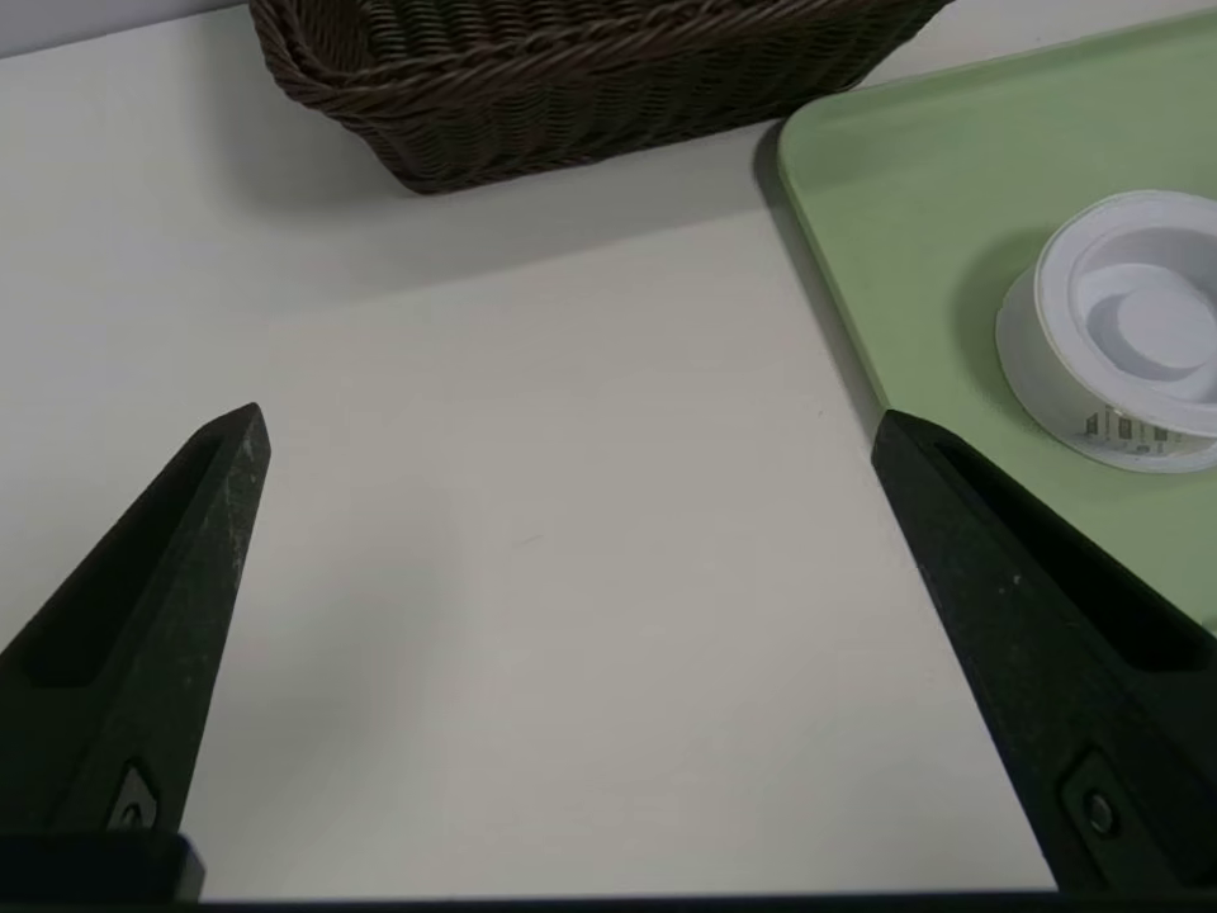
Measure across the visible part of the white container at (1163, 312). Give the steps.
Real size ≈ 11.1 cm
Opposite edges: (1159, 192), (1159, 472)
Size in the image = 472 − 192 = 280 px
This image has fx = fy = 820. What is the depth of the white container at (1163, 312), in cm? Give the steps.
Depth = focal length × real size ÷ size in the image = 820 × 11.1 ÷ 280 = 32.5 cm
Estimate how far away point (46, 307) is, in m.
0.387
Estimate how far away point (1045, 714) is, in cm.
8.6
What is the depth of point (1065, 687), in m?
0.082
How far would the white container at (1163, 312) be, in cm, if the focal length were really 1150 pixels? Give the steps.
Depth = focal length × real size ÷ size in the image = 1150 × 11.1 ÷ 280 = 45.6 cm
